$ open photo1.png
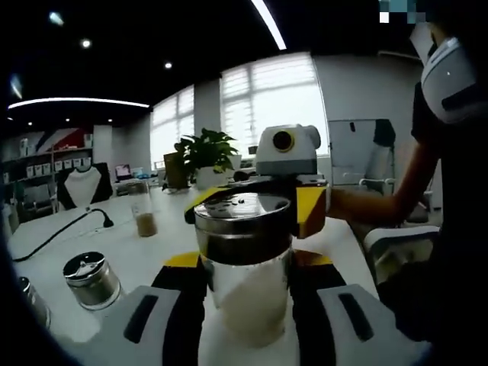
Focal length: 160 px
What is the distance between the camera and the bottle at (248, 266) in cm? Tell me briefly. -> The scene depth at the bottle at (248, 266) is 7cm.
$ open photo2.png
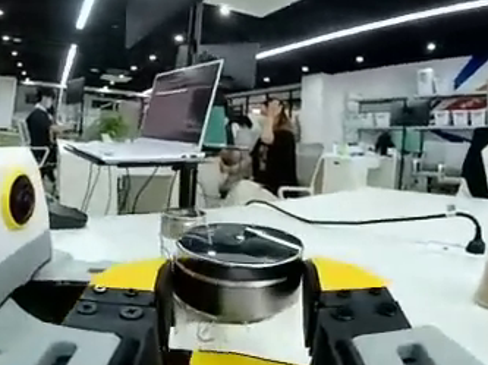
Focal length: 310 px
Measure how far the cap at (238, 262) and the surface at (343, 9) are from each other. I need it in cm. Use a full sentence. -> A string stretched from the cap at (238, 262) to the surface at (343, 9) would measure 463cm.
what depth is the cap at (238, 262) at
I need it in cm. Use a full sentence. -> The estimated depth of the cap at (238, 262) from the camera is 11cm.
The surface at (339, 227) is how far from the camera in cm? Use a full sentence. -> As far as I can tell, the surface at (339, 227) is 60cm from the camera.
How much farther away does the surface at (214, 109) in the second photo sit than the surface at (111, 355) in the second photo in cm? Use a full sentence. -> Taking the surface at (111, 355) in the second photo as the reference, the surface at (214, 109) in the second photo is farther away by 191cm.
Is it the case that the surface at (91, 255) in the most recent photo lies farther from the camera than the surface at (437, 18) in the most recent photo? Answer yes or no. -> No.
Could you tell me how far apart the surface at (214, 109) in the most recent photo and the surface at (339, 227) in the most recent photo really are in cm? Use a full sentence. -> Measured point to point, the surface at (214, 109) in the most recent photo and the surface at (339, 227) in the most recent photo are 153cm apart.
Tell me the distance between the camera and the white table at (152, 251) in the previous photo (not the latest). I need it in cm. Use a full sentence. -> The distance between the lens and the white table at (152, 251) in the previous photo (not the latest) is 23cm.
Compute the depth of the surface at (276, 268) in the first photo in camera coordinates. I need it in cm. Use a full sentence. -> The distance between the lens and the surface at (276, 268) in the first photo is 7cm.
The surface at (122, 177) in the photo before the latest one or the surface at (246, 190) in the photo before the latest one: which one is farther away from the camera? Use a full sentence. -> In terms of distance to the camera, between the surface at (122, 177) in the photo before the latest one and the surface at (246, 190) in the photo before the latest one the larger belongs to the surface at (122, 177) in the photo before the latest one.
